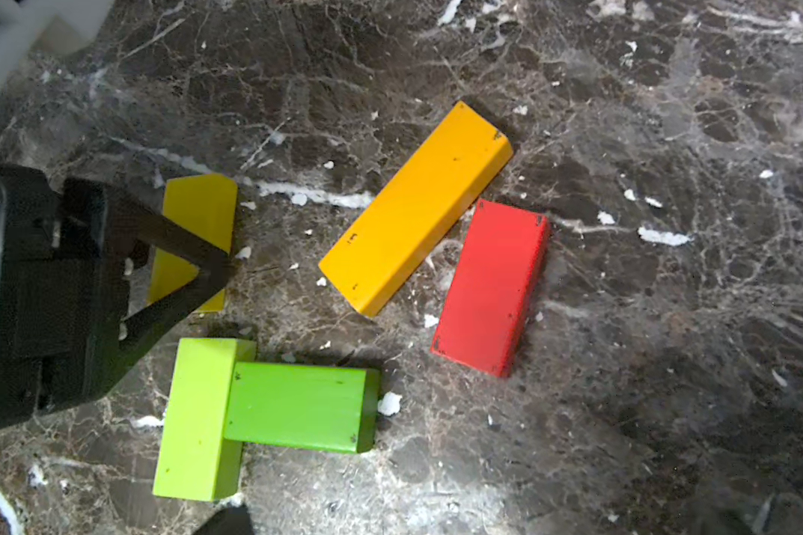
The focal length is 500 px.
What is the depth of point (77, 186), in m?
0.16
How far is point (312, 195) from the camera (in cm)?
24.0
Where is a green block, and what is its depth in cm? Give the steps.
Position in the image: (291, 405)
Edge pixels: (230, 399), (375, 412)
Apparent size = √((375 - 230)² + (412 - 399)²) = 146 px
Physical size ≈ 6.2 cm
Depth = focal length · physical size / apparent size = 500 · 6.2 / 146 = 21.2 cm
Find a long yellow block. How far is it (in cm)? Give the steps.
Position in the image: (466, 153)
Edge pixels: (342, 294), (489, 123)
Apparent size = √((489 - 342)² + (294 - 123)²) = 225 px
Physical size ≈ 8.9 cm
Depth = focal length · physical size / apparent size = 500 · 8.9 / 225 = 19.8 cm
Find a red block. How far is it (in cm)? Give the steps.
Position in the image: (486, 305)
Edge pixels: (468, 366), (516, 208)
Apparent size = √((516 - 468)² + (366 - 208)²) = 165 px
Physical size ≈ 5.9 cm
Depth = focal length · physical size / apparent size = 500 · 5.9 / 165 = 17.9 cm
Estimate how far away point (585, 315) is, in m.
0.20
